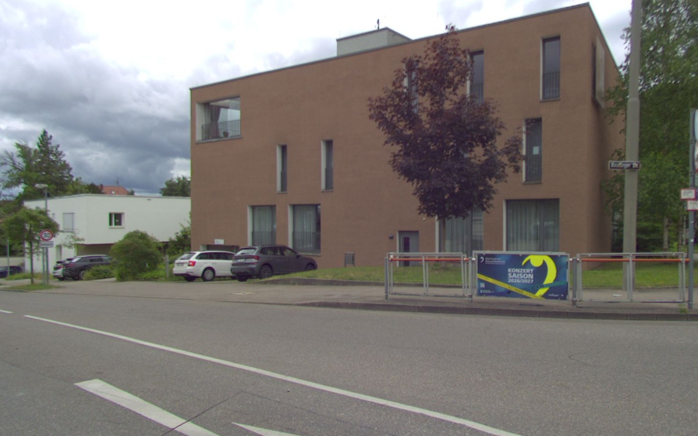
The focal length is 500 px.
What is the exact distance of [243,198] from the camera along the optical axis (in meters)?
29.3

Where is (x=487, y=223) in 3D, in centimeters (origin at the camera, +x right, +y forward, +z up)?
(586, 2105, -23)

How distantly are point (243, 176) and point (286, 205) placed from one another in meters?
3.68

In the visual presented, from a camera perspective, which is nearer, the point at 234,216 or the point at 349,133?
the point at 349,133

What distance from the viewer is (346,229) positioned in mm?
25179

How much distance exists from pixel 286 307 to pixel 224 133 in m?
20.3

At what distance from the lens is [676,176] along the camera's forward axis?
18.3 metres

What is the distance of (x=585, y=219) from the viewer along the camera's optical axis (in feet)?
61.9

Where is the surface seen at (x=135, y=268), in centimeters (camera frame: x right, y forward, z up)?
(-1237, 2958, -287)

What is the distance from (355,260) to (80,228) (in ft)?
120

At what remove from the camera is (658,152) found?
21088mm

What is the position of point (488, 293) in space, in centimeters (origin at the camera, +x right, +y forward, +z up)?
(293, 1039, -154)

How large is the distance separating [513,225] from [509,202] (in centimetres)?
96

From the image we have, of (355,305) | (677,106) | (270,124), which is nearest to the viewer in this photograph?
(355,305)

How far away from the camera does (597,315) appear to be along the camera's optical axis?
909cm

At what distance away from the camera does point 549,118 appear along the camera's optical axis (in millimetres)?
19636

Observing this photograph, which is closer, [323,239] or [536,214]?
[536,214]

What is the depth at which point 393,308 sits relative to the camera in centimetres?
1101

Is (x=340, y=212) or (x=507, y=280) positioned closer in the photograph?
(x=507, y=280)

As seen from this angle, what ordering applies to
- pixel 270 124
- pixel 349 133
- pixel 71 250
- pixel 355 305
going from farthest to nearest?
pixel 71 250, pixel 270 124, pixel 349 133, pixel 355 305

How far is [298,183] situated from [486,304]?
17.6 metres

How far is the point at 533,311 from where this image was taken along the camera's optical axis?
9585 millimetres

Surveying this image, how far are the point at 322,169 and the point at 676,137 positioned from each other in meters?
15.7
